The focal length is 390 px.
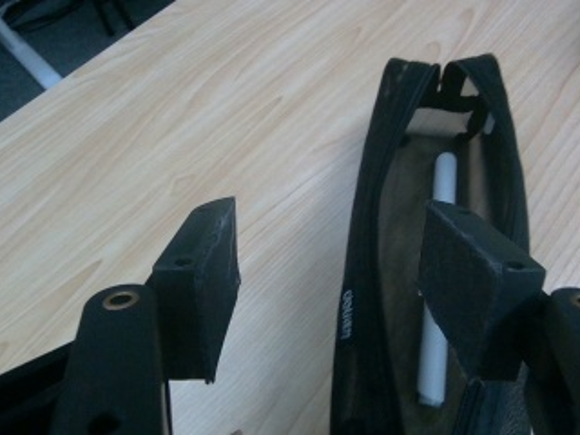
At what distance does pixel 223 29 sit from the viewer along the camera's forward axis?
36.2 centimetres

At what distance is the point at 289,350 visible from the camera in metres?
0.212

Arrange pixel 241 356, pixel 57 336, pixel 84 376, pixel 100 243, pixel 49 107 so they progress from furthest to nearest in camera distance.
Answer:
pixel 49 107 > pixel 100 243 > pixel 57 336 > pixel 241 356 > pixel 84 376

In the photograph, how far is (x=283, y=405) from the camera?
199mm

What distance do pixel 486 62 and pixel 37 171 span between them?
1.066ft

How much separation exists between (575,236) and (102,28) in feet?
5.583

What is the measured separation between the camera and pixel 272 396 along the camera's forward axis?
0.663ft

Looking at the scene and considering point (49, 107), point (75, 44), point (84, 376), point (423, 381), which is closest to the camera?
point (84, 376)

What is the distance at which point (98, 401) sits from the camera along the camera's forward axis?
50 mm

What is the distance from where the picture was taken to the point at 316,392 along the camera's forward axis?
19.9 cm

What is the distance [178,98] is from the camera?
0.326 metres

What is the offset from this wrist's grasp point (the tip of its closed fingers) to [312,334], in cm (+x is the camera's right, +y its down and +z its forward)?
(0.2, 5.6, 10.1)

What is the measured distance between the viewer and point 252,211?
259 mm

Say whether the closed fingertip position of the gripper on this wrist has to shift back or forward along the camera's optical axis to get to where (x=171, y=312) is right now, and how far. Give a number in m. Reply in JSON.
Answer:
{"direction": "back", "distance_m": 0.038}

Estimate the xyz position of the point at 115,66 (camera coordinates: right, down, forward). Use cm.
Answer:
(-16.1, -14.0, 36.2)

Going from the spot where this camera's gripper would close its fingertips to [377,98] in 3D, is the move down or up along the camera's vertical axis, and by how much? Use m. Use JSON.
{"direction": "up", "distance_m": 0.071}

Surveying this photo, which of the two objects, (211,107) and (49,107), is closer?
(211,107)

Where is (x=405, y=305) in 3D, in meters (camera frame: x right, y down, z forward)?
(0.063, 0.048, 0.214)

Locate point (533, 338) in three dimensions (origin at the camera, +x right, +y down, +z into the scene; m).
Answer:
(0.045, 0.022, 0.072)

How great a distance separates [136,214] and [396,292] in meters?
0.180

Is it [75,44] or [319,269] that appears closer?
[319,269]

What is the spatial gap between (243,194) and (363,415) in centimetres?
16.7

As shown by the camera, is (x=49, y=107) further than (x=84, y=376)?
Yes

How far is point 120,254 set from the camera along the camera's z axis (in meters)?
0.259

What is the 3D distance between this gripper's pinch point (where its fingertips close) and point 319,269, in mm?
121

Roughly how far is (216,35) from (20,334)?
28.4cm

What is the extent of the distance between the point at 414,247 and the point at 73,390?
20.3 centimetres
